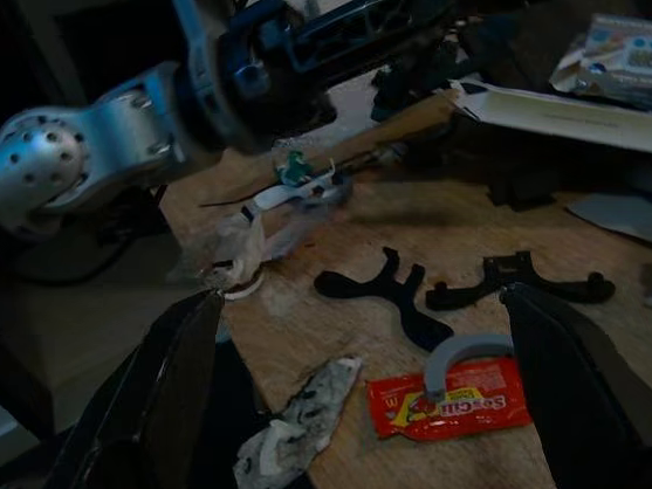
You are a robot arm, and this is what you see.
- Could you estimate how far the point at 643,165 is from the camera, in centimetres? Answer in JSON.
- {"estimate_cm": 29.2}
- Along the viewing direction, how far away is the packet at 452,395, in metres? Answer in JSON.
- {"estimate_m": 0.208}
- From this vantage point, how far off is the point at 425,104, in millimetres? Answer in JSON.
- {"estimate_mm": 363}
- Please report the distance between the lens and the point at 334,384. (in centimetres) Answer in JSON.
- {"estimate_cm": 22.6}
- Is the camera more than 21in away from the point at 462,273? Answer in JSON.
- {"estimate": false}
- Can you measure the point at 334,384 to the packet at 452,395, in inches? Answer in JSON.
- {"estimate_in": 2.1}
